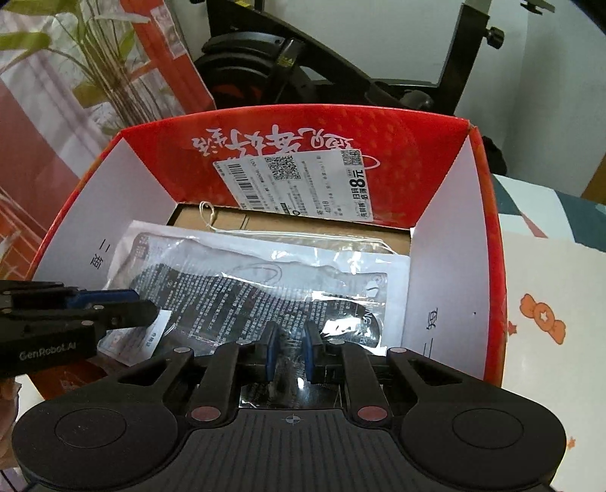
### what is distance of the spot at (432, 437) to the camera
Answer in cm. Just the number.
4.8

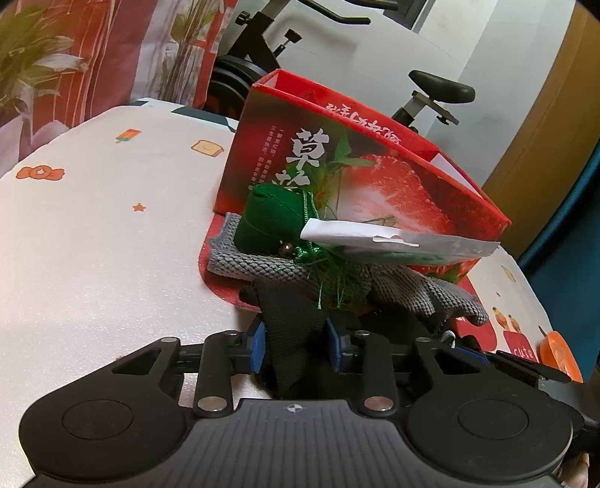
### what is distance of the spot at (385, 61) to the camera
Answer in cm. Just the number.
95.5

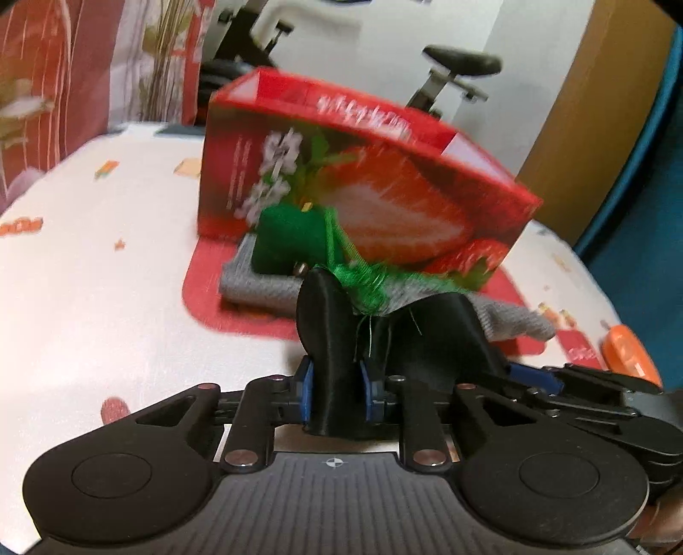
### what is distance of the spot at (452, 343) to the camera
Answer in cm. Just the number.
18.0

